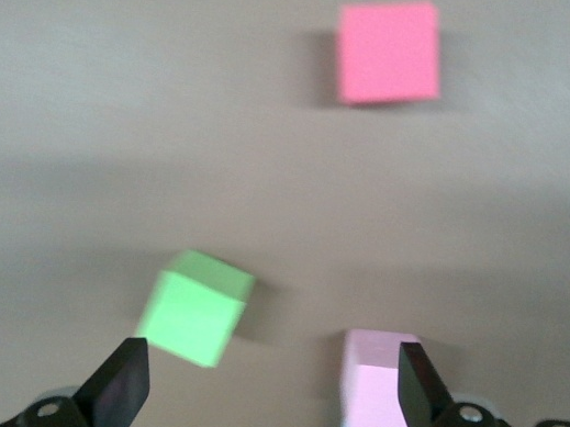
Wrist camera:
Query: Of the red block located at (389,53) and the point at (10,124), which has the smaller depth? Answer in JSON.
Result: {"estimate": "red block located at (389,53)"}
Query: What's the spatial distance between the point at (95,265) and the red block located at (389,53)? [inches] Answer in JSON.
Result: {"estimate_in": 12.0}
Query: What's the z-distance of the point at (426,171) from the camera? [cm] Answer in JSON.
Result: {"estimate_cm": 35.3}
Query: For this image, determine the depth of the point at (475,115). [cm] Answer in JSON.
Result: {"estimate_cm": 34.1}
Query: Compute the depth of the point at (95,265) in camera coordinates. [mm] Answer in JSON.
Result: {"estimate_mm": 387}
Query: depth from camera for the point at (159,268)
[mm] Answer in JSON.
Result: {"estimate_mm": 384}
